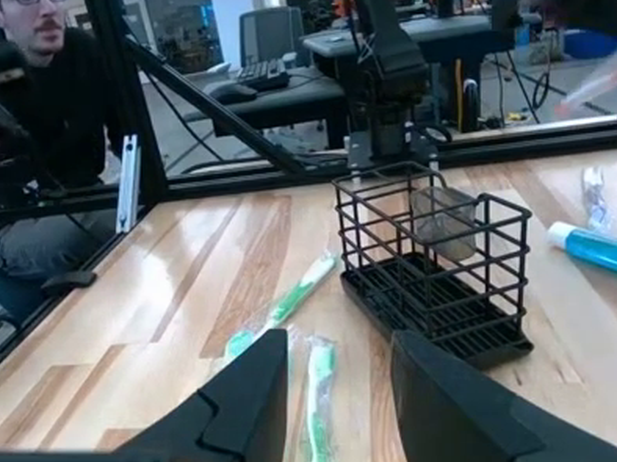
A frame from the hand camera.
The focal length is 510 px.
Q: What is the remaining forward travel for the fingers to reach the blue tube? Tell me briefly.
A: Close to 0.292 meters.
Q: You're trying to reach the blue tube. Move left or right? Tell me briefly.
A: right
